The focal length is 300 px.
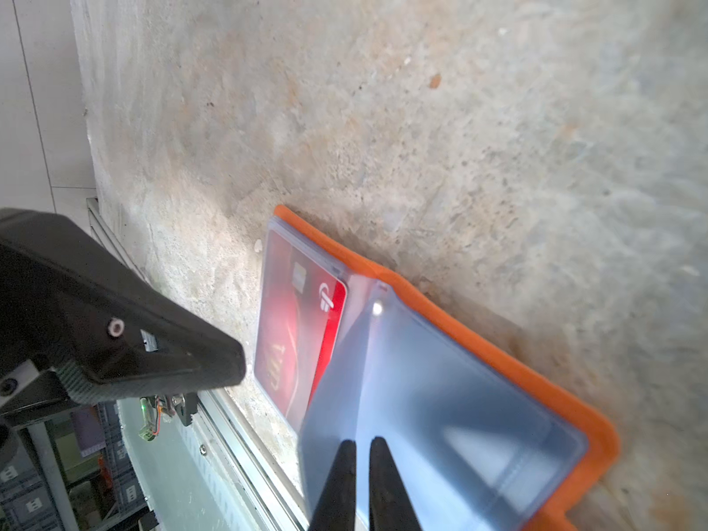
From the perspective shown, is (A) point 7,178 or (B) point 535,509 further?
(A) point 7,178

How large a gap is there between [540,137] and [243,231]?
6.06 inches

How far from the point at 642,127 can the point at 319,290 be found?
0.336ft

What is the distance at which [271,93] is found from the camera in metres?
0.14

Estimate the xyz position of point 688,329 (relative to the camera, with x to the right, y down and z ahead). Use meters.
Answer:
(0.071, 0.013, 0.061)

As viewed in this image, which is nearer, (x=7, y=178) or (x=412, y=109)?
(x=412, y=109)

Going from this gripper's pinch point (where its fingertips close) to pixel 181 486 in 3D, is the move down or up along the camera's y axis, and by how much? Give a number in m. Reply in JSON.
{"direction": "down", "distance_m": 0.209}

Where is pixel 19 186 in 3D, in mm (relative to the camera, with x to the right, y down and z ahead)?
(-483, -108, 446)

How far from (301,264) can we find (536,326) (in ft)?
0.30

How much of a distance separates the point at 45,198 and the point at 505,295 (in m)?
0.65

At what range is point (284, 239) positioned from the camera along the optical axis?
5.51 inches

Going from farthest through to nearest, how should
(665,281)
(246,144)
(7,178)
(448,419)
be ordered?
(7,178), (246,144), (448,419), (665,281)

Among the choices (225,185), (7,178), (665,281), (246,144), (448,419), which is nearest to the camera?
(665,281)

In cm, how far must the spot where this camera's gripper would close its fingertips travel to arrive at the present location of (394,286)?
5.3

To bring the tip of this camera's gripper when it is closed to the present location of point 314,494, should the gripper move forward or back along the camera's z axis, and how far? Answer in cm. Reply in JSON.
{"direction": "forward", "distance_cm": 2.1}

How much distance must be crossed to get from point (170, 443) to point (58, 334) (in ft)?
1.19

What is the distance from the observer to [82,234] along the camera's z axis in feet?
0.32

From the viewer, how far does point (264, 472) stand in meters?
0.21

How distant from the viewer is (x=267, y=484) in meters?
0.20

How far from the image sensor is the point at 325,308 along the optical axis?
0.12 meters

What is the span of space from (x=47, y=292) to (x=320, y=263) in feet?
0.28

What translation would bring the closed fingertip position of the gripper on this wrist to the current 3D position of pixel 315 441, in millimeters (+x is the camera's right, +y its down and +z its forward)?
(-14, 3, 14)

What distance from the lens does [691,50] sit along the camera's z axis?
58mm

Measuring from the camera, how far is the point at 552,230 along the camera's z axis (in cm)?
7.6

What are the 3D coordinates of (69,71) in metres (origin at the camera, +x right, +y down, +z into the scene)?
(-0.388, -0.249, 0.431)

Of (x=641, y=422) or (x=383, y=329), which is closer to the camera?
(x=641, y=422)

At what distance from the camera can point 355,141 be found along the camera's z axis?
115 mm
